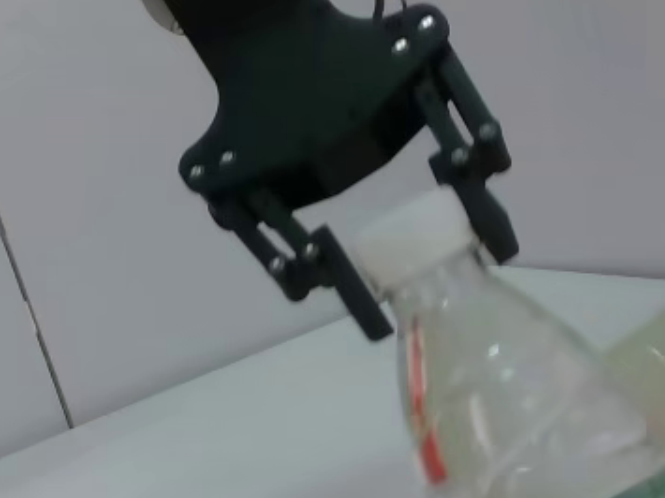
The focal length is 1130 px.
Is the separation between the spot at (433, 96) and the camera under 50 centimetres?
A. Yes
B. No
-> A
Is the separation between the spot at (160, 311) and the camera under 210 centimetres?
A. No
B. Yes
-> B
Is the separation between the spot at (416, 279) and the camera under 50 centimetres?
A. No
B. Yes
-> B
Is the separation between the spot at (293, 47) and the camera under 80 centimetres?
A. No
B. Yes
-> B
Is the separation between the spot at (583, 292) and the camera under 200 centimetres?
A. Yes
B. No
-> A
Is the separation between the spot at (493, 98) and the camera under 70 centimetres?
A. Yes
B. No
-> B
